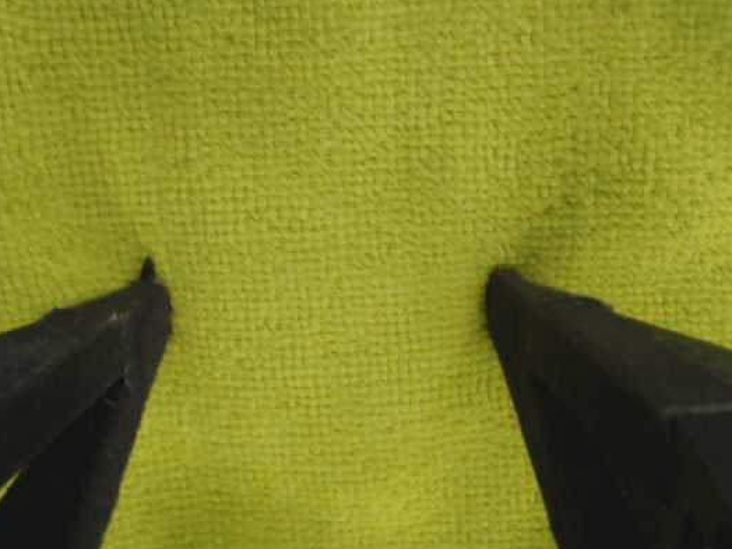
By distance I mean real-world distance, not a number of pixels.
The estimated distance from point (194,143) to point (694,435) is 4.0 in.
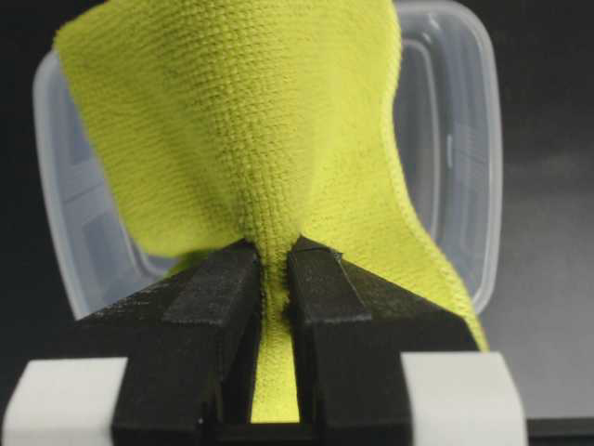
The estimated distance from point (281,219) to the yellow towel at pixel (251,138) is 0.8 in.
